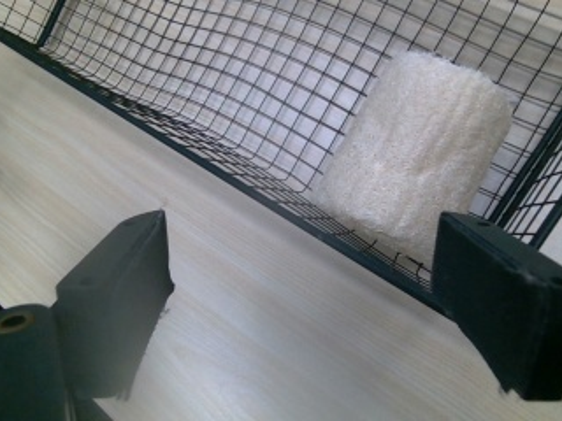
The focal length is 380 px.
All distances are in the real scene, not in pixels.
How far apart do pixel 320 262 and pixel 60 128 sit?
0.778 ft

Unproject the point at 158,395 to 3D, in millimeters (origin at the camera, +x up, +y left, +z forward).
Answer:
(-124, 82, 251)

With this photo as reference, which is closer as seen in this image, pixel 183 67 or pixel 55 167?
pixel 183 67

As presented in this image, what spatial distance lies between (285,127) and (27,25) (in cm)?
26.9

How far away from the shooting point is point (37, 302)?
29.3 centimetres

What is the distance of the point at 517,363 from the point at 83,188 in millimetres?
296

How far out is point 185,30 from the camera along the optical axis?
0.888 ft

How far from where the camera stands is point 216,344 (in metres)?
0.240

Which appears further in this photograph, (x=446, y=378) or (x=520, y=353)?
(x=446, y=378)

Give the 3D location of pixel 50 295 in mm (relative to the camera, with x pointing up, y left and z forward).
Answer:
(-67, 181, 290)

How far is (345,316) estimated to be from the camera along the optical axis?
217mm

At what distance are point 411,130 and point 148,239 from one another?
115mm

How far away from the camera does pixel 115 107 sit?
0.590 feet

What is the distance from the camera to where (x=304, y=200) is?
0.222 meters

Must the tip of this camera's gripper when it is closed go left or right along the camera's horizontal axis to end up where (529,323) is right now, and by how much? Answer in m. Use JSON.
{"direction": "right", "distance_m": 0.038}

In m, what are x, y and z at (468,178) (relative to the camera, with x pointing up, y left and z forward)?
(0.013, -0.075, 0.156)

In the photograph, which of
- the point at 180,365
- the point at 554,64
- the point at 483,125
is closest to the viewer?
the point at 483,125

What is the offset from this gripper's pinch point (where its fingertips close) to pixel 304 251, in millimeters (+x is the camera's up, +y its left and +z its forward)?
(-18, -9, 115)

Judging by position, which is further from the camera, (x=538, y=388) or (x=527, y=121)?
(x=527, y=121)

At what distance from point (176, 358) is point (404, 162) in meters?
0.192

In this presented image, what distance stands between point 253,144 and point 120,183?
0.356ft

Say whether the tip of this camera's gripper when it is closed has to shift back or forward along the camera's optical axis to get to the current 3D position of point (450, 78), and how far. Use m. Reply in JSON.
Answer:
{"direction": "forward", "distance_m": 0.041}

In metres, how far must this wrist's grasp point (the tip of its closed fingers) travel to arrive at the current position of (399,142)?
0.069

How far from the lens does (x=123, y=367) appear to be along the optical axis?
0.227 feet

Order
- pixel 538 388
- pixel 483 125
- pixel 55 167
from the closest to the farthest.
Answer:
pixel 538 388, pixel 483 125, pixel 55 167

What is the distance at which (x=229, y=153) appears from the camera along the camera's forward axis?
0.247m

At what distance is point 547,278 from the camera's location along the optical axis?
0.066 meters
